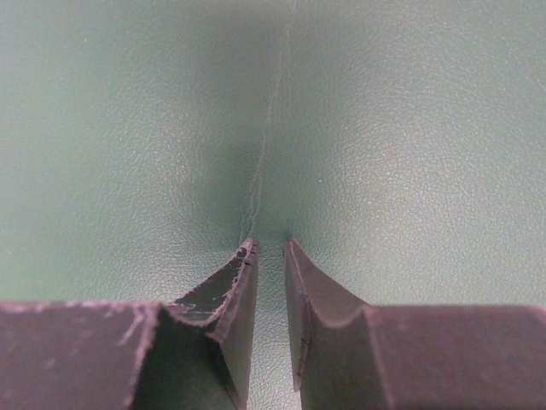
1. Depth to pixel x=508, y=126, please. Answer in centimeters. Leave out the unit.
13.8
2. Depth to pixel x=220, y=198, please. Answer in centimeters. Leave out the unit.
14.8
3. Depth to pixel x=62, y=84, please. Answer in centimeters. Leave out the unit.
14.2
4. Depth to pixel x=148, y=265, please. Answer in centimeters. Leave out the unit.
15.6
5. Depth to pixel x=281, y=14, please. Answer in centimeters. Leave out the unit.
13.4
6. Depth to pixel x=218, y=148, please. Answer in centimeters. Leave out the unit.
14.4
